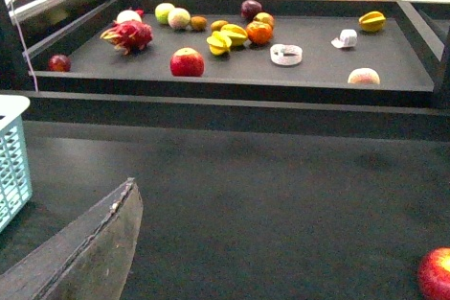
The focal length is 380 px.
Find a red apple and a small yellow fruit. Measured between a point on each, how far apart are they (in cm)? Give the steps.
Red apple: pixel (186, 61), depth ≈ 103.8 cm
Small yellow fruit: pixel (373, 21), depth ≈ 132.0 cm
Difference in the image plane ≈ 62.1 cm
Depth difference = 132.0 - 103.8 = 28.2 cm
Distance = √(difference in the image plane² + depth difference²) = √(62.1² + 28.2²) = 68.2 cm
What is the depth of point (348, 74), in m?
1.07
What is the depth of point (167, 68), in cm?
111.6
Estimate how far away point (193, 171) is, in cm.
73.5
